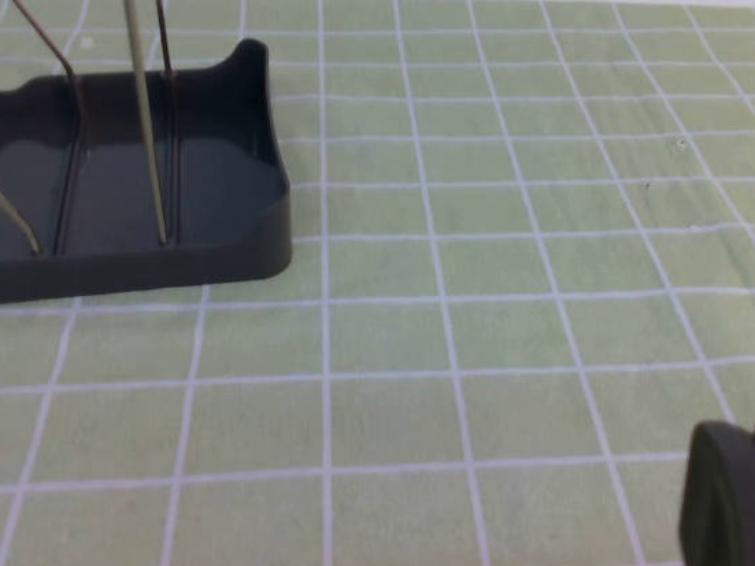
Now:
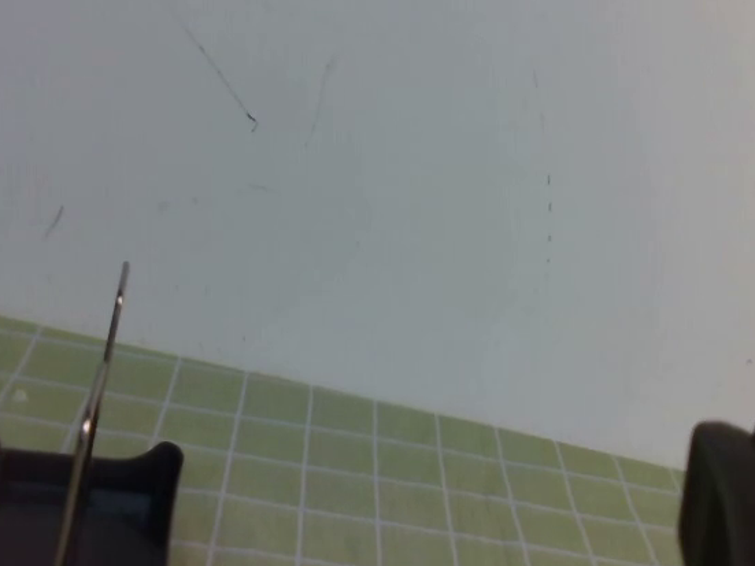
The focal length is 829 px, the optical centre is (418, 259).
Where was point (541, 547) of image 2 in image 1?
[684, 96]
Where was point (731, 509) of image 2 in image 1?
on the gripper
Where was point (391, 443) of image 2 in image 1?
[494, 32]
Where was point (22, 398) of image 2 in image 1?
[89, 44]
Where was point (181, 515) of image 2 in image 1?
[283, 119]
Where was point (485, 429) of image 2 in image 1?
[599, 6]
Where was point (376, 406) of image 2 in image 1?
[470, 4]
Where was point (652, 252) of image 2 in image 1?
out of view
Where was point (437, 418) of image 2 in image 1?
[542, 5]
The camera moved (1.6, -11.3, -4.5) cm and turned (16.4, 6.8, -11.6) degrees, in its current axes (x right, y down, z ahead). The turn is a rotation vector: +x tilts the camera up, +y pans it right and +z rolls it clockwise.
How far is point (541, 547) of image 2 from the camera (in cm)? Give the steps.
Match in image 1: (684, 96)
Lens distortion: small
Corrected for the turn = (684, 96) rotated by (-16.4, -6.8, 11.6) degrees = (580, 380)
Parallax in y = 380 - 547 = -167 px
Pixels from centre = 380 - 259 = 121 px
Depth = (focal length * move down - pixels from centre * move ahead) / parallax = (829 * (-11.3) - 121 * (-4.5)) / (-167) = (-9367.7 - (-544.5)) / (-167) = -8823.2 / (-167) = 52.8 cm
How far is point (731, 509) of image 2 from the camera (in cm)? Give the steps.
Match in image 1: it moves with the camera, so can't triangulate
Depth by eye: about 9.3 cm
